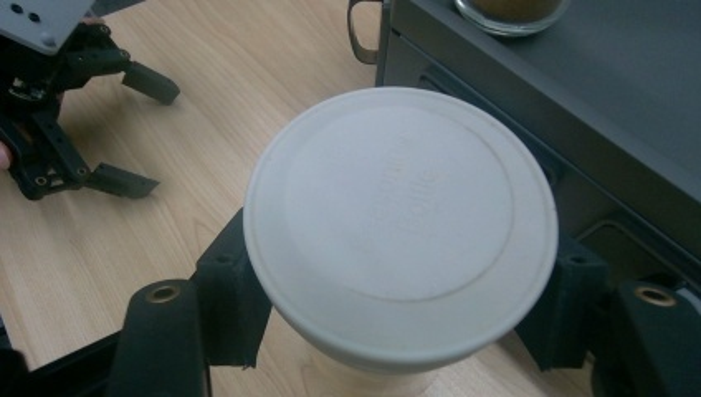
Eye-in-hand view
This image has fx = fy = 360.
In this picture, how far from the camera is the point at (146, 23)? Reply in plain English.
The depth of the point at (146, 23) is 0.369 metres.
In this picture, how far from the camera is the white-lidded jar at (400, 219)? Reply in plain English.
The depth of the white-lidded jar at (400, 219) is 0.072 metres.
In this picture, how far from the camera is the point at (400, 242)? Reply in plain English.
The depth of the point at (400, 242) is 0.070 metres.
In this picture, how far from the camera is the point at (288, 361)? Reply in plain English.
The depth of the point at (288, 361) is 0.212 metres.
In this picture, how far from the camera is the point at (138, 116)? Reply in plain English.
The depth of the point at (138, 116) is 0.303 metres.
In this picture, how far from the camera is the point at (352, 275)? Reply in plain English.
The depth of the point at (352, 275) is 0.067 metres.
